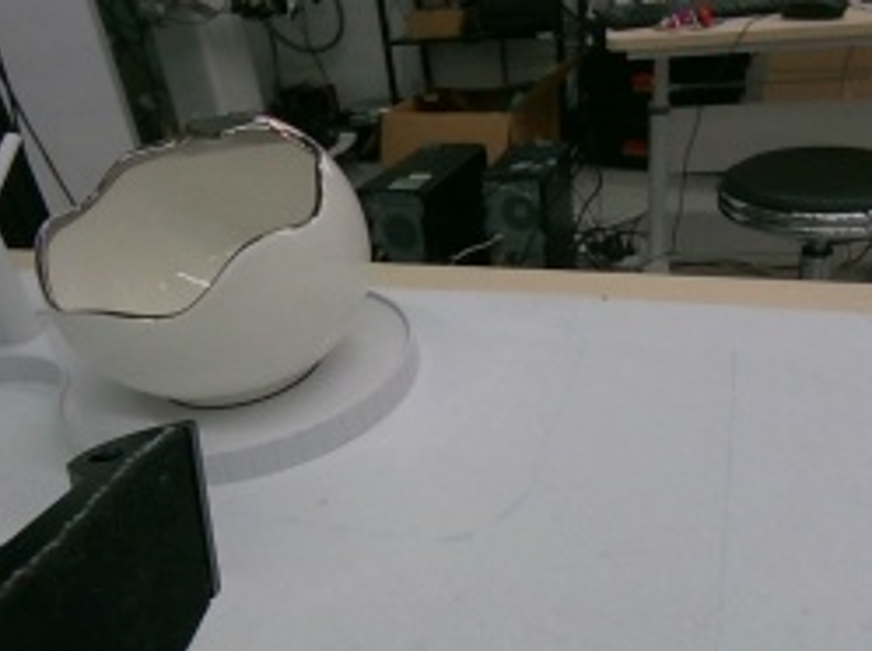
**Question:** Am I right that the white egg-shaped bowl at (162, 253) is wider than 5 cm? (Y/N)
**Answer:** Y.

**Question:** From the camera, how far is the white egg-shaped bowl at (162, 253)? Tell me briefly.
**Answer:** Around 35.3 cm.

